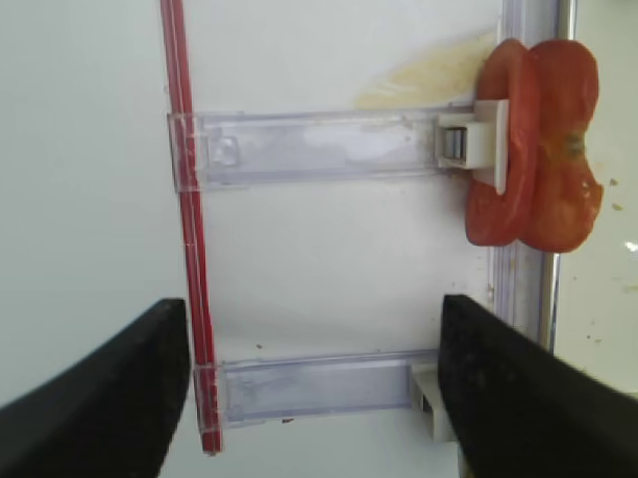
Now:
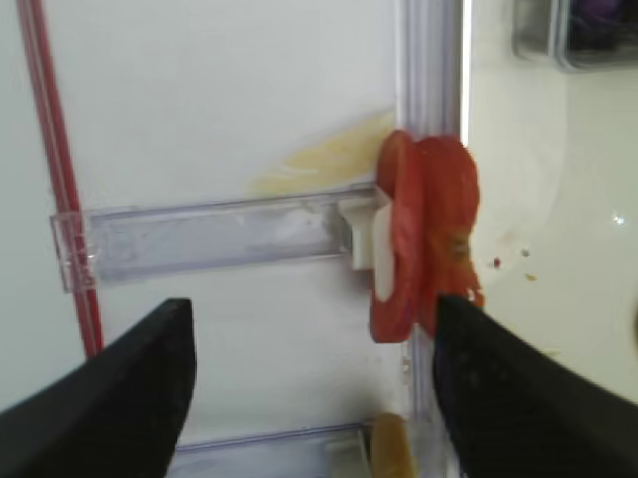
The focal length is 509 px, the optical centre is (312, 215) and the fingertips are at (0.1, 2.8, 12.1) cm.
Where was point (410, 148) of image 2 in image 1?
[523, 52]
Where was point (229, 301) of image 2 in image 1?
[325, 215]
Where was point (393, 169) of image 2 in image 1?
[502, 77]
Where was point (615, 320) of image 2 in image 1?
out of view
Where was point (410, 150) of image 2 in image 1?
[523, 53]
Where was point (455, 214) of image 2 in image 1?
[573, 108]
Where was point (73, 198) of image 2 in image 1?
[187, 100]
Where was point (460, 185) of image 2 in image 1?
[580, 79]
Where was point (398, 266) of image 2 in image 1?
[511, 162]
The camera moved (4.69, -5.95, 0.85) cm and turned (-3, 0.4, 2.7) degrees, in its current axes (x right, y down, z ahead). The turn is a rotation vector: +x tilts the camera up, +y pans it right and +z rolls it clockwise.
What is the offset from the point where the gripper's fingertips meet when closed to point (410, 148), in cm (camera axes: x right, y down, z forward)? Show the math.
Match in image 1: (523, 52)
Lens distortion: small
Corrected for the turn = (523, 52) rotated by (3, -0.4, -2.7) degrees = (514, 13)
Shift in y = 13 - 148 = -135 px
Pixels from centre = 13 - 215 = -202 px
Depth = (focal length * move down - pixels from centre * move ahead) / shift = (509 * (-5.95) - (-202) * 0.85) / (-135) = (-3028.55 - (-171.7)) / (-135) = -2856.85 / (-135) = 21.2 cm
Right of the camera = (x - centre x) * depth / focal length = (410 - 312) * 21.2 / 509 = 4.1 cm
Down from the camera = (y - centre y) * depth / focal length = (148 - 215) * 21.2 / 509 = -2.8 cm
Offset = (right, down, depth) - fingertips = (4.1, -2.8, 21.2) - (0.1, 2.8, 12.1) = (4.0, -5.6, 9.1) cm
Would closing now pinch that exact spot? no
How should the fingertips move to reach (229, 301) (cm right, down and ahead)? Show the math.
Match in image 1: (325, 215)
Lens distortion: small
Corrected for the turn = (325, 215) rotated by (3, -0.4, -2.7) degrees = (321, 188)
Shift in y = 188 - 301 = -113 px
Pixels from centre = 188 - 215 = -27 px
Depth = (focal length * move down - pixels from centre * move ahead) / shift = (509 * (-5.95) - (-27) * 0.85) / (-113) = (-3028.55 - (-22.95)) / (-113) = -3005.6 / (-113) = 26.6 cm
Right of the camera = (x - centre x) * depth / focal length = (229 - 312) * 26.6 / 509 = -4.3 cm
Down from the camera = (y - centre y) * depth / focal length = (301 - 215) * 26.6 / 509 = 4.5 cm
Offset = (right, down, depth) - fingertips = (-4.3, 4.5, 26.6) - (0.1, 2.8, 12.1) = (-4.4, 1.7, 14.5) cm
Would closing now pinch that exact spot? no
